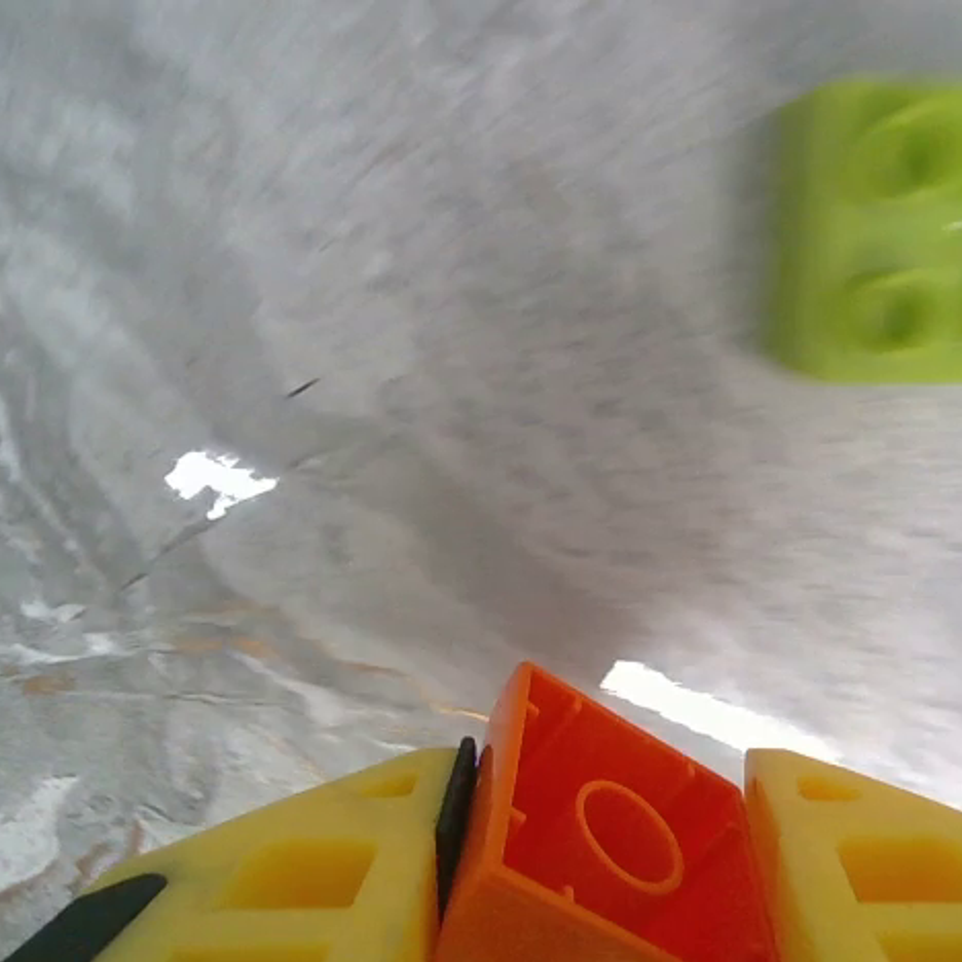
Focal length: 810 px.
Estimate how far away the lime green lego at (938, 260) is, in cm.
8.4
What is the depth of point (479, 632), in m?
0.115
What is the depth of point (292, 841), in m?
0.070
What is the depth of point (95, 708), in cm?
11.2
